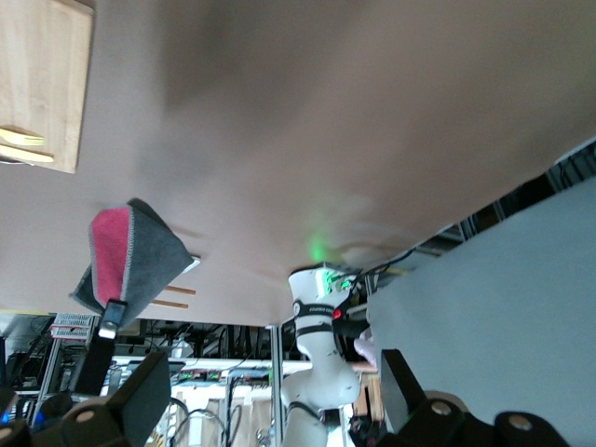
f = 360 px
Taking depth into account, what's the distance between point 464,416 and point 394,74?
Approximately 50.4cm
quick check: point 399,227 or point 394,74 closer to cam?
Point 394,74
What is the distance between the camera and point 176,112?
Approximately 55.5cm
